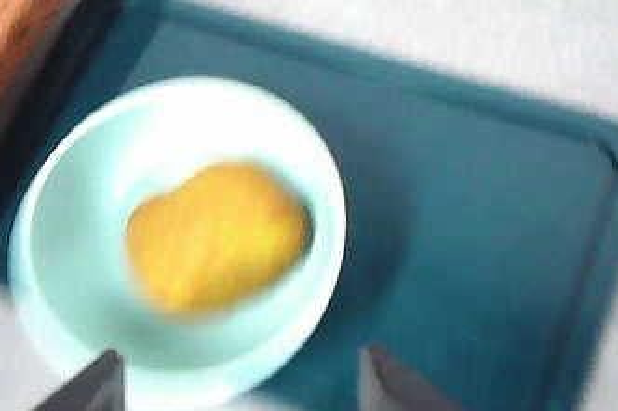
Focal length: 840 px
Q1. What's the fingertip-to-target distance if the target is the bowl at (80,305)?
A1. 21 centimeters

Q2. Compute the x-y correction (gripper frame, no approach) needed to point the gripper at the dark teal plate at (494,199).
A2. 10 centimeters right, then 6 centimeters down

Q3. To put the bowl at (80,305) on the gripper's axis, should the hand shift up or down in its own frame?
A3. down

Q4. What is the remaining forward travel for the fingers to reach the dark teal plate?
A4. 21 centimeters

